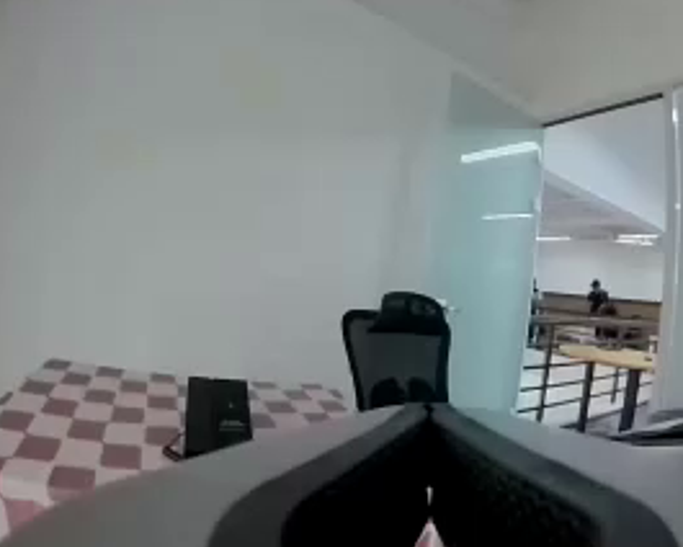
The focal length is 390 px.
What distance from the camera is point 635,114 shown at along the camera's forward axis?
73.05 inches

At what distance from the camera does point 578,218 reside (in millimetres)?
3424

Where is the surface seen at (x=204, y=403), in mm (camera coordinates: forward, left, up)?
(756, 266, -252)

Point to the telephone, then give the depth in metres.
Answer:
[212,411], 0.740 metres

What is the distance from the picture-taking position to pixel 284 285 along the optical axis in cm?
180.8

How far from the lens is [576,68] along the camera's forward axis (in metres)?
2.065

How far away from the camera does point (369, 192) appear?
1940 mm

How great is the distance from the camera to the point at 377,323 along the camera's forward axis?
1.582m

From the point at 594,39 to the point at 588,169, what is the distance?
1239mm

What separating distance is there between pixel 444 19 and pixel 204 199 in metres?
1.938

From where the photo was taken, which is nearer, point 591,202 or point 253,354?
point 253,354

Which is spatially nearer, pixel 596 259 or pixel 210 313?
pixel 210 313

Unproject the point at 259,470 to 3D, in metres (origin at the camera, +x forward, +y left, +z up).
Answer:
(0.075, 0.017, -0.039)

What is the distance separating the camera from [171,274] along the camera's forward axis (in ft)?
5.264

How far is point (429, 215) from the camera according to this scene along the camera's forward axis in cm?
207.9

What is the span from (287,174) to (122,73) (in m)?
0.828

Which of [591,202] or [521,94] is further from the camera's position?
[591,202]

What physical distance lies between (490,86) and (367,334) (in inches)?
70.68
